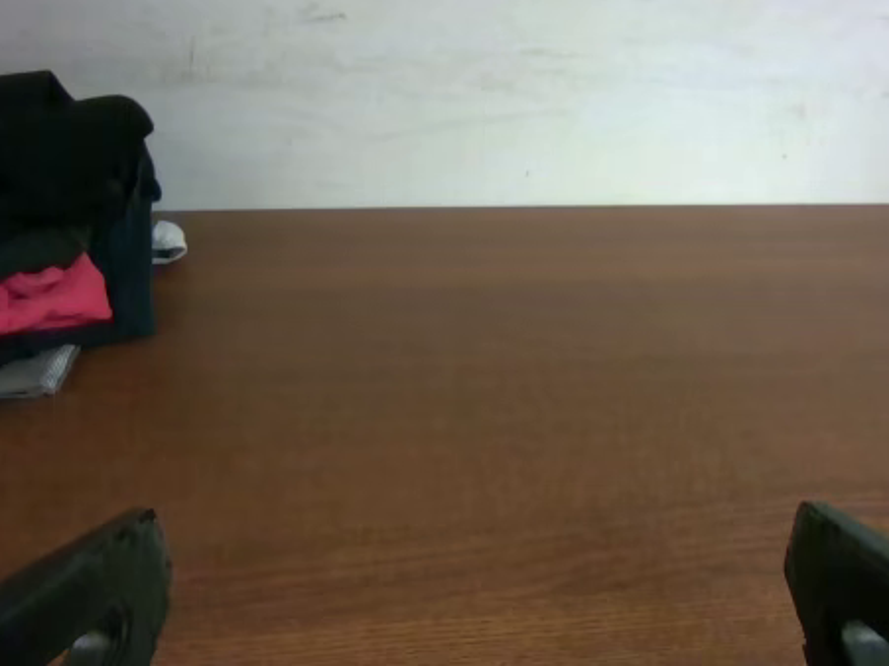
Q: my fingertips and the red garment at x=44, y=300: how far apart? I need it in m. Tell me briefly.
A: 0.376 metres in a straight line.
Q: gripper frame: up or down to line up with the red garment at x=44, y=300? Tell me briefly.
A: The gripper should go down.
